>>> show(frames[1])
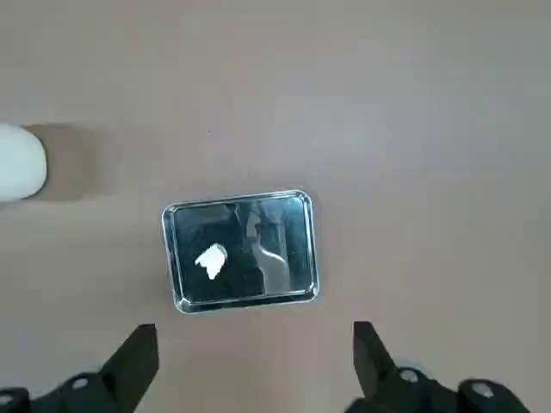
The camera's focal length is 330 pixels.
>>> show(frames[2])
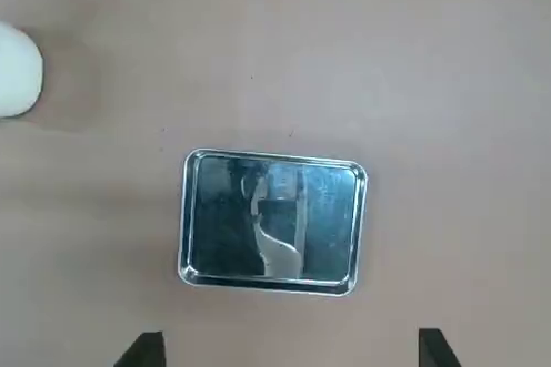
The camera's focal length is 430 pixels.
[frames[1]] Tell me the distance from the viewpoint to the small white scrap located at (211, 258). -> approximately 23.8 inches
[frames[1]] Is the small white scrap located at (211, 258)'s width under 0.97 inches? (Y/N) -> N
